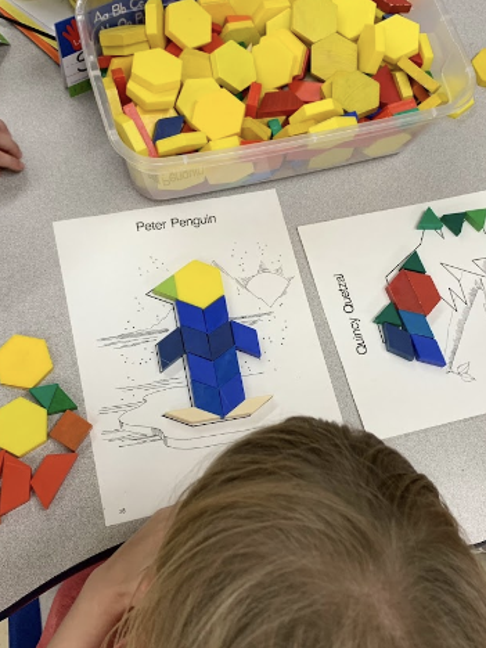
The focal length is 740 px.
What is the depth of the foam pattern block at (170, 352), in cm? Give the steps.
Edge pixels: (179, 328), (160, 371)
Actual span ~ 4.6 cm
Span in pixels = sqrt((179 - 160)**2 + (371 - 328)**2) = 47 px
Depth = focal length * actual span / span in pixels = 740 * 4.6 / 47 = 72.4 cm
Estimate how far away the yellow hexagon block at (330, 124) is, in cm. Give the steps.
Edge pixels: (308, 129), (357, 119)
Actual span ~ 5.2 cm
Span in pixels = sqrt((357 - 308)**2 + (129 - 119)**2) = 50 px
Depth = focal length * actual span / span in pixels = 740 * 5.2 / 50 = 77.0 cm
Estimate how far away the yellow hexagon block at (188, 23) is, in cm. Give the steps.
Edge pixels: (188, 0), (188, 48)
Actual span ~ 5.4 cm
Span in pixels = 48 - 0 = 48 px
Depth = focal length * actual span / span in pixels = 740 * 5.4 / 48 = 83.3 cm
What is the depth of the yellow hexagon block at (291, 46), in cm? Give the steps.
Edge pixels: (276, 29), (303, 75)
Actual span ~ 5.9 cm
Span in pixels = sqrt((303 - 276)**2 + (75 - 29)**2) = 53 px
Depth = focal length * actual span / span in pixels = 740 * 5.9 / 53 = 82.4 cm
